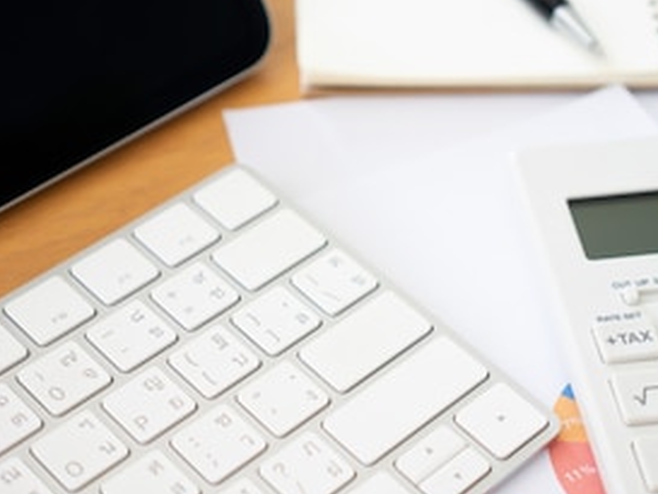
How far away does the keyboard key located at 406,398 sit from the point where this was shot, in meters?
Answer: 0.438 meters.
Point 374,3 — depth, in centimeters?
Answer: 53.9 centimeters.
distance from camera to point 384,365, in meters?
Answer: 0.444 meters.
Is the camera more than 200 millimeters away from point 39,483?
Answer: Yes.
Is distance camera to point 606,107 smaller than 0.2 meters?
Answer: No.
